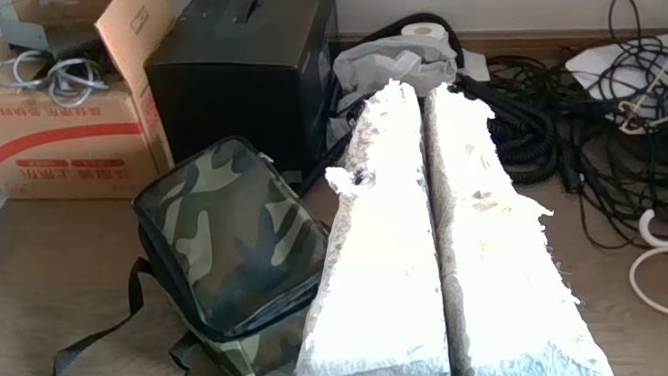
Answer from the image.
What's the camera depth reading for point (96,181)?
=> 105.6 centimeters
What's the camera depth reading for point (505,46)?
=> 128.3 centimeters
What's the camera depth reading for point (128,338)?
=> 87.7 centimeters
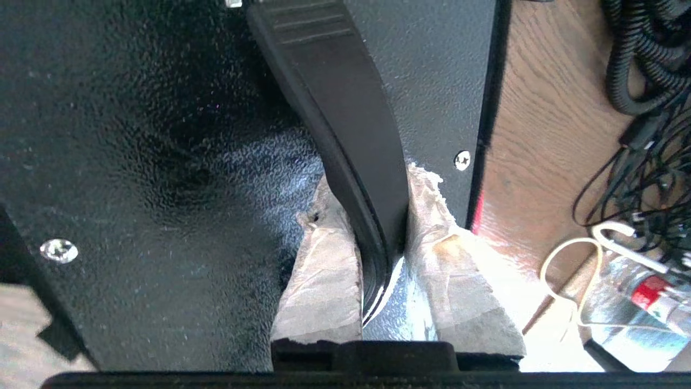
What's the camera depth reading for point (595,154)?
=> 53.1 centimeters
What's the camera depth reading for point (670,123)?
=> 53.6 centimeters
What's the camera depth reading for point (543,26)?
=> 39.5 centimeters
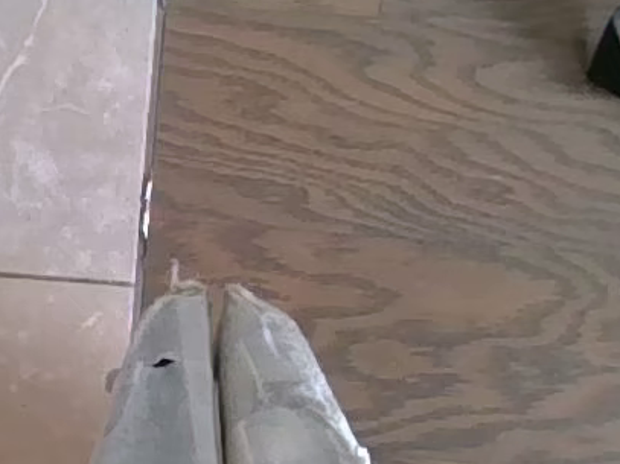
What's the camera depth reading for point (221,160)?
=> 59.3 centimeters
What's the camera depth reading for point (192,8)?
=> 60.2 centimeters
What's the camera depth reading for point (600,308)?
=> 62.3 centimeters
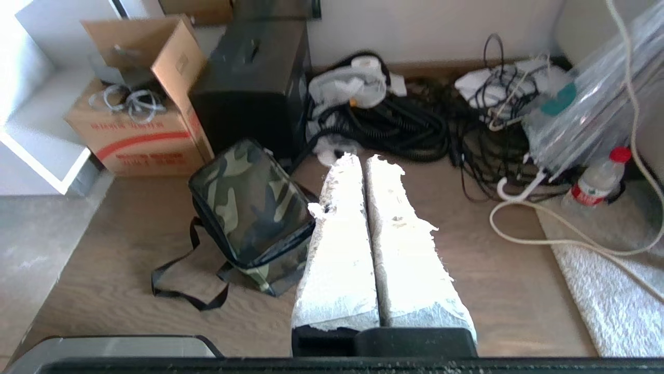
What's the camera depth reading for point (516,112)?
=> 96.4 centimeters
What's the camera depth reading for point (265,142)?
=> 95.1 centimeters
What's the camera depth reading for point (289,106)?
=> 85.9 centimeters
